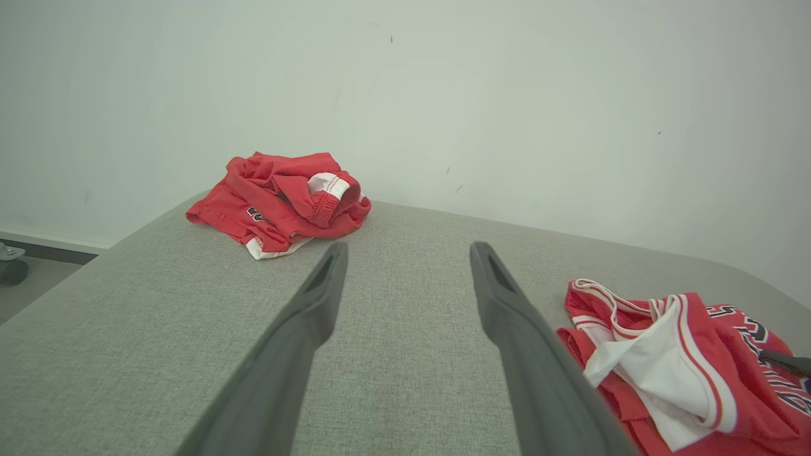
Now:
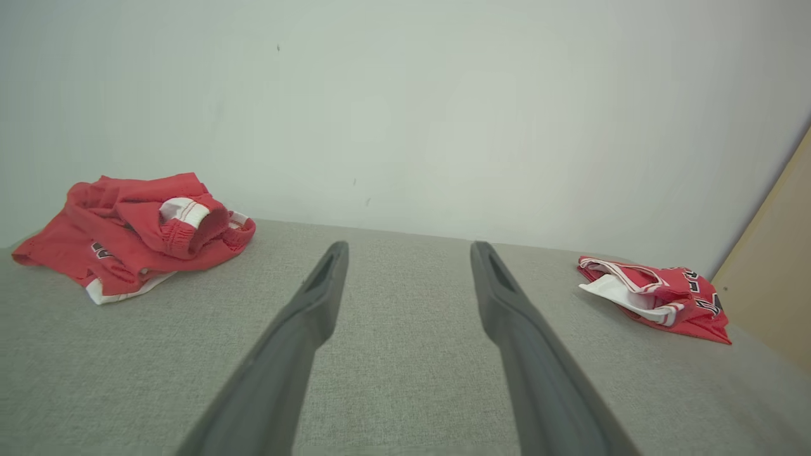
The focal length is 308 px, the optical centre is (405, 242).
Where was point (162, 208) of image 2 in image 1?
[310, 181]
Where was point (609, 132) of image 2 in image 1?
[731, 125]
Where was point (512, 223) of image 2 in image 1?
[608, 220]
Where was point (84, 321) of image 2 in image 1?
[248, 271]
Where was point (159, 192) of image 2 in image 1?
[304, 168]
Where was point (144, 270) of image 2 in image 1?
[293, 233]
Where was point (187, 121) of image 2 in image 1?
[306, 107]
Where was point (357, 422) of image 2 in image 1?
[483, 384]
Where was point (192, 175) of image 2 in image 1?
[328, 154]
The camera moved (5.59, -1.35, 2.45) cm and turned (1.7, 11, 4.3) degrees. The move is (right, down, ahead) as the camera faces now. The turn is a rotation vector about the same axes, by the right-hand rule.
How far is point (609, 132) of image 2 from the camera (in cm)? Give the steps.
In image 1: (731, 125)
Lens distortion: too large to triangulate
Depth by eye ≈ 67.9 cm
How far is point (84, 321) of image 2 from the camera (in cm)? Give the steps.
In image 1: (248, 271)
Lens distortion: too large to triangulate
Depth by eye ≈ 23.2 cm
